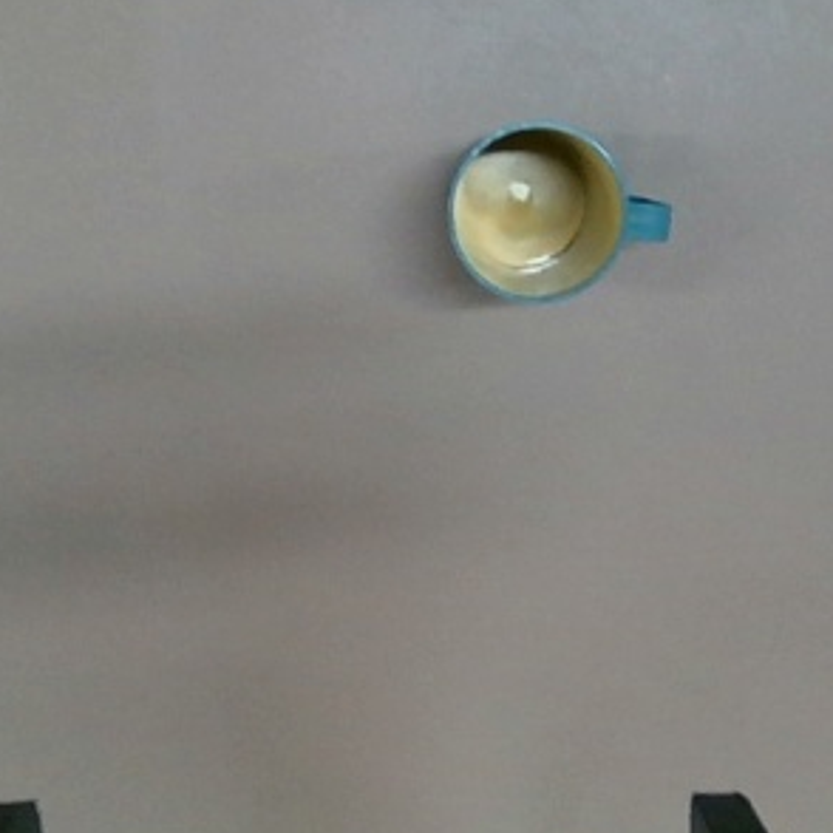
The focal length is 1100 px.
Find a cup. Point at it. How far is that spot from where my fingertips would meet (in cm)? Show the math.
Where the fingertips would meet: at (368, 817), depth ≈ 16.4 cm
Cup: at (542, 213), depth ≈ 57.2 cm
Forward = object depth - fingertip depth = 57.2 - 16.4 = 40.8 cm
Right of the fingertips ≈ 6.4 cm
Down from the fingertips ≈ -16.6 cm
Total distance = √(forward² + right² + down²) = √(40.8² + 6.4² + (-16.6)²) = 44.5 cm
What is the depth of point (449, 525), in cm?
62.7
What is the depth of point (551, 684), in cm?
65.4
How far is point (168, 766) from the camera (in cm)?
66.6
